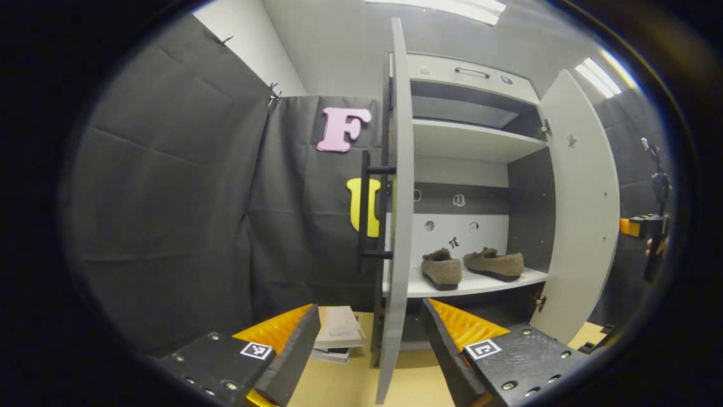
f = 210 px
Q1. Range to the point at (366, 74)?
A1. 85.3in or so.

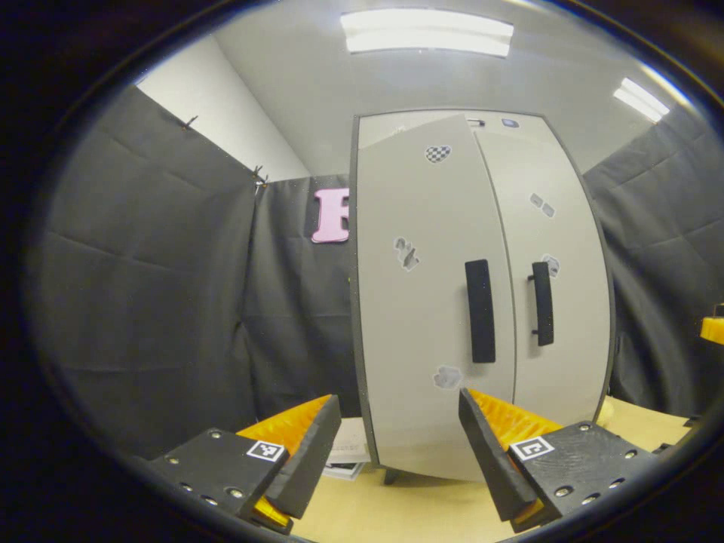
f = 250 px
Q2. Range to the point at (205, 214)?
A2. 35.4in or so.

